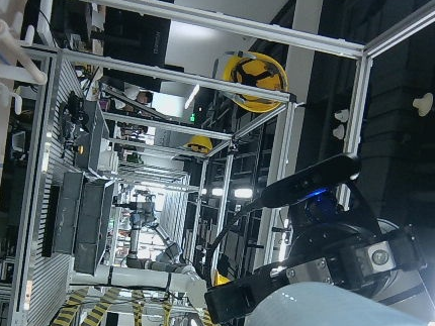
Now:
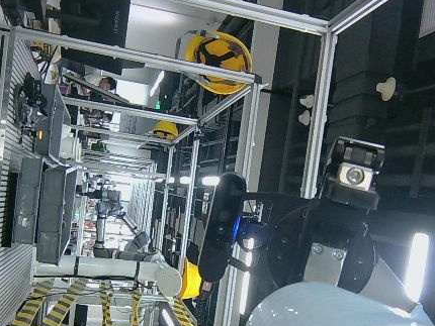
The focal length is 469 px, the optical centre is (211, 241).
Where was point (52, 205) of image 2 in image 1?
[90, 217]
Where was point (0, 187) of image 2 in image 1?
[43, 199]
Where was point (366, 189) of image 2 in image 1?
moved
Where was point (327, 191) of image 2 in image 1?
moved
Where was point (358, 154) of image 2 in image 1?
moved
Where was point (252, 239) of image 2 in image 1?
moved
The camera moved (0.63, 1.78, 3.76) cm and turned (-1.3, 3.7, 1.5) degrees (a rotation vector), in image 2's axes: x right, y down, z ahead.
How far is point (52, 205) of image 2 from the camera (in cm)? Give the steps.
Match in image 1: (90, 217)
Lens distortion: small
With the camera's turn undone = (90, 217) rotated by (1.3, -3.7, -1.5) degrees = (56, 209)
Shift in x = 56 - 52 = 4 px, too small to triangulate
Depth ≈ 190.5 cm
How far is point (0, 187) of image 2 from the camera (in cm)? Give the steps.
Match in image 1: (43, 199)
Lens distortion: small
With the camera's turn undone = (43, 199) rotated by (1.3, -3.7, -1.5) degrees = (6, 192)
Shift in x = 6 - 0 = 6 px, too small to triangulate
Depth ≈ 172.5 cm
